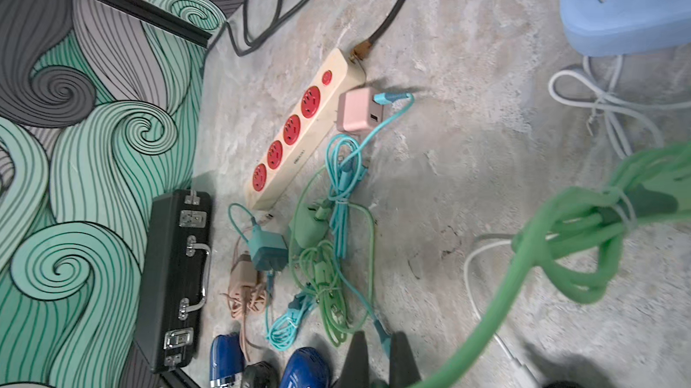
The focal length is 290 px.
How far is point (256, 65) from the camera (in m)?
0.536
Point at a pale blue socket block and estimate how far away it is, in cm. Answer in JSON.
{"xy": [650, 16], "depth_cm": 15.7}
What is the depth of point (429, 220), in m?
0.260
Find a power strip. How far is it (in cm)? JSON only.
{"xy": [304, 124], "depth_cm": 35.9}
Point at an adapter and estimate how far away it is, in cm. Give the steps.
Pixel: (359, 110)
Opposite edges: (337, 110), (383, 110)
Size in pixels = 383 - 337 = 46 px
Actual size ≈ 5.0 cm
Distance = focal length * actual size / size in pixels = 290 * 5.0 / 46 = 31.5 cm
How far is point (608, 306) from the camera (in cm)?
17.6
